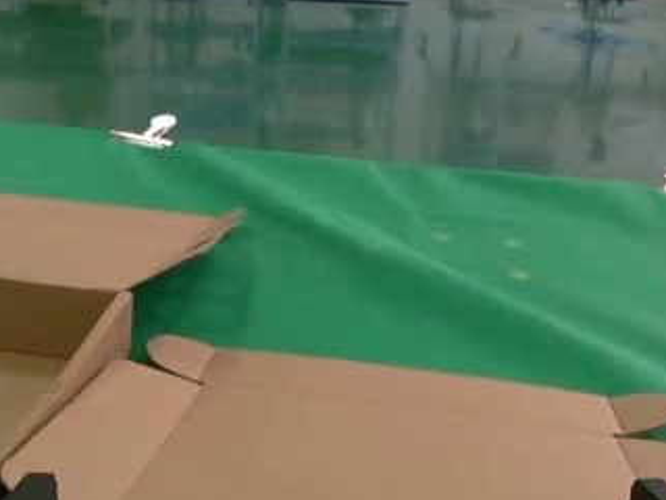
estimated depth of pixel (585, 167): 10 ft
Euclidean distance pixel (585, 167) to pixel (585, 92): 3 ft
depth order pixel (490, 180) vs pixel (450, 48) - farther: Pixel (450, 48)
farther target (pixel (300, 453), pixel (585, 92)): Pixel (585, 92)
